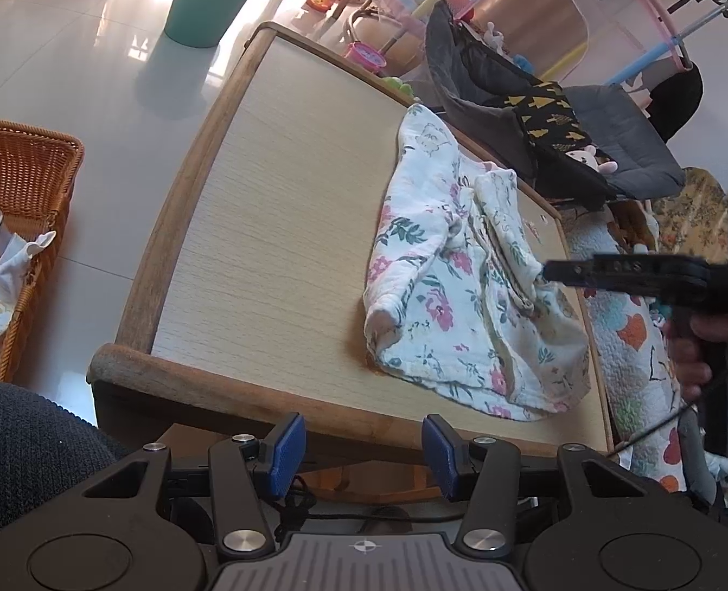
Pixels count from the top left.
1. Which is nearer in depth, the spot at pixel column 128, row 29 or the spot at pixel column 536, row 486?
spot at pixel column 536, row 486
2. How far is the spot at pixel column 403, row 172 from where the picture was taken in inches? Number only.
12.6
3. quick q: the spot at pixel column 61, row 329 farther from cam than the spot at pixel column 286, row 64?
yes
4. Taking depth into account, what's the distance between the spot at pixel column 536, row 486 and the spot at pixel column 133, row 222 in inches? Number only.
29.9
